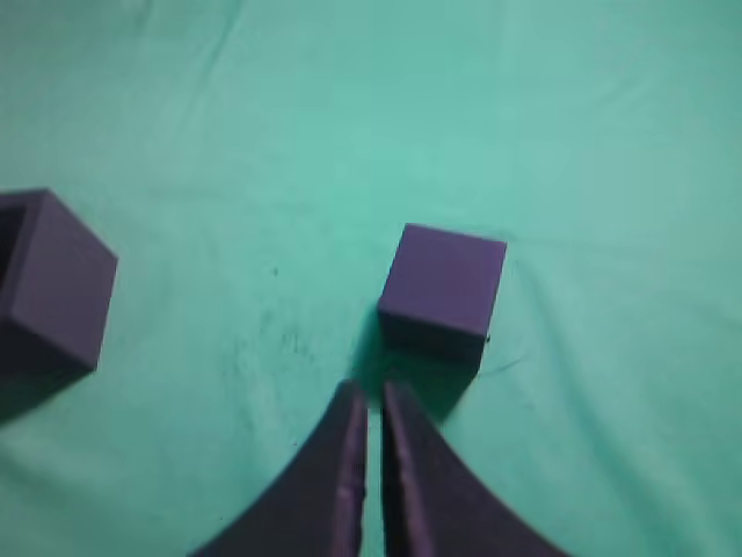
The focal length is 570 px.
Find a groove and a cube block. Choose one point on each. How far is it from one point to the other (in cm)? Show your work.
Groove: at (45, 286), depth ≈ 28.8 cm
Cube block: at (444, 290), depth ≈ 28.2 cm
Offset across the image ≈ 20.0 cm
Depth offset = 28.8 - 28.2 = 0.6 cm
Straight-line distance = √(offset across the image² + depth offset²) = √(20.0² + 0.6²) = 20.0 cm
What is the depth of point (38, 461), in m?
0.313
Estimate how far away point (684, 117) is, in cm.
39.2
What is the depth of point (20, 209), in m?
0.292
